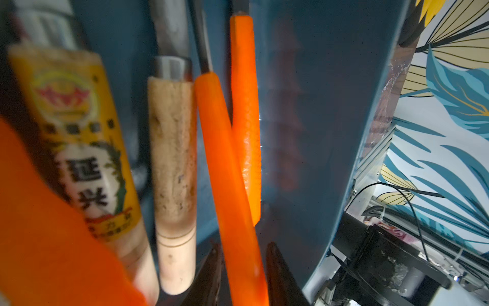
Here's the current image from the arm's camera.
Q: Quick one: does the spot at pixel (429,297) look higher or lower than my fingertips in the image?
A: lower
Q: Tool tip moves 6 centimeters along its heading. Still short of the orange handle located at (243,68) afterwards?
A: no
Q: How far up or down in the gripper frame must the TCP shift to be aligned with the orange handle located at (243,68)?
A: up: 8.4 centimeters
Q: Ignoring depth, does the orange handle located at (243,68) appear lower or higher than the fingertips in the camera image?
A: higher
